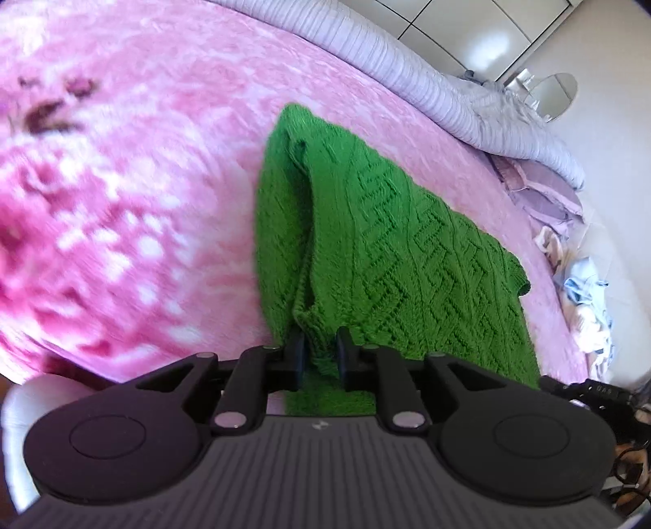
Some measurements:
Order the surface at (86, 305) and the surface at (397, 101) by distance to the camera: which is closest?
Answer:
surface at (86, 305)
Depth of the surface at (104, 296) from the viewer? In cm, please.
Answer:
13.5
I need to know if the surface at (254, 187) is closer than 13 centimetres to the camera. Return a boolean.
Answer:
false
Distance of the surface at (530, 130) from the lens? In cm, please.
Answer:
82.5
